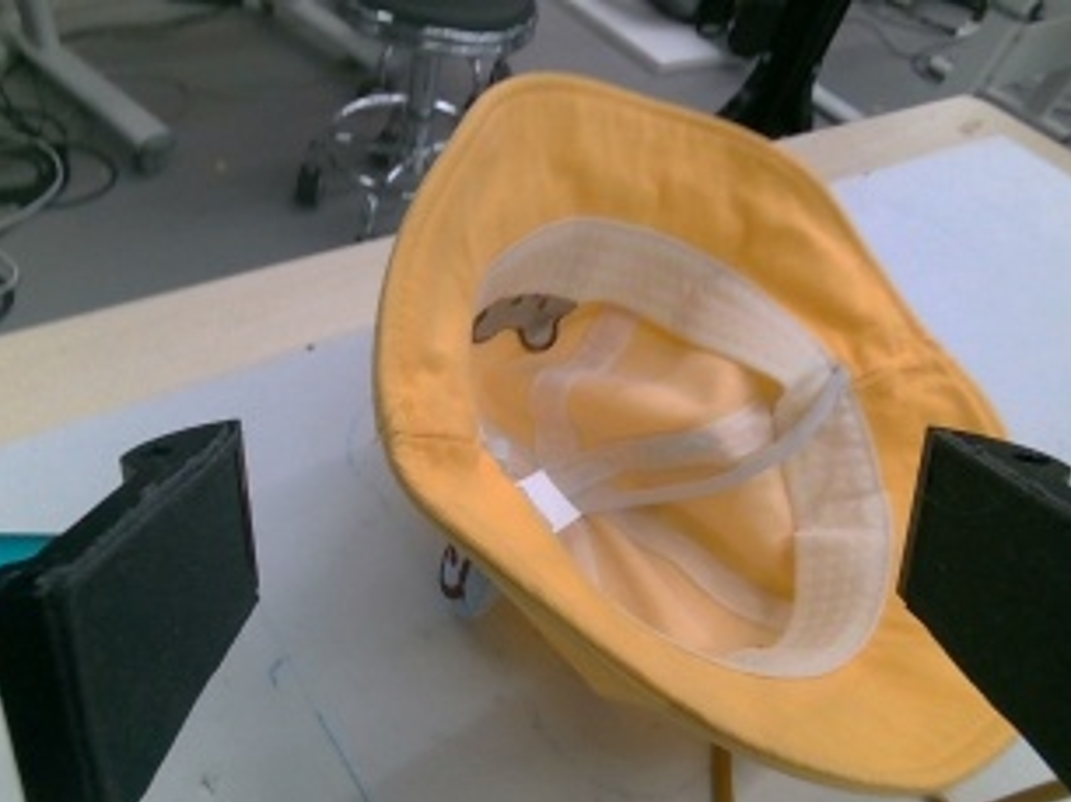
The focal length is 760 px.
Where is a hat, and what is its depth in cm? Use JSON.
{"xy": [666, 379], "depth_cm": 27.1}
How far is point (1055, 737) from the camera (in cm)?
7.6
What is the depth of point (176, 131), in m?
1.472
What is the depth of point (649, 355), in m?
0.280
